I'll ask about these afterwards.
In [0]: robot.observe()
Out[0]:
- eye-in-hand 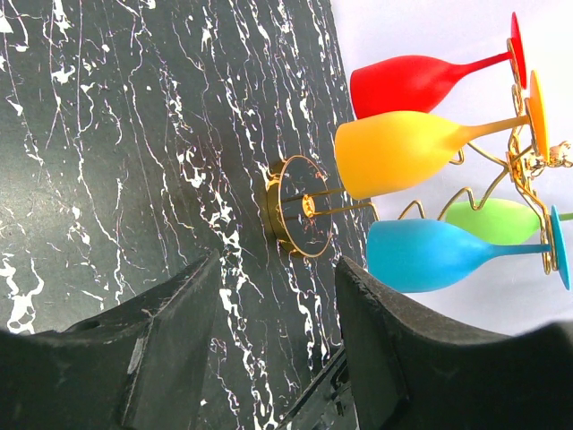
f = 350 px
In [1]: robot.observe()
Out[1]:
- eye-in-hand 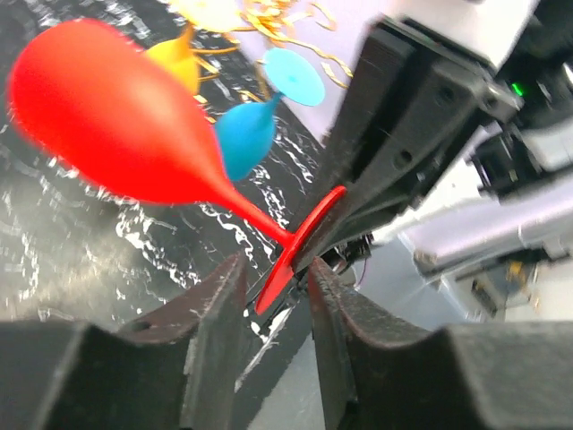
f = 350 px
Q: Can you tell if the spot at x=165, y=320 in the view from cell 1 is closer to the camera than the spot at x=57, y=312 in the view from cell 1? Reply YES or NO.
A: YES
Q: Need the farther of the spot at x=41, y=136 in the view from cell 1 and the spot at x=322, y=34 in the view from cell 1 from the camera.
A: spot at x=322, y=34 in the view from cell 1
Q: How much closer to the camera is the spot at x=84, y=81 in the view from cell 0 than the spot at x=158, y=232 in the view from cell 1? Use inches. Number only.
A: 10.2
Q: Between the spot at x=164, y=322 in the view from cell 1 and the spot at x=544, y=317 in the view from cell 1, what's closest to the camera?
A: spot at x=164, y=322 in the view from cell 1
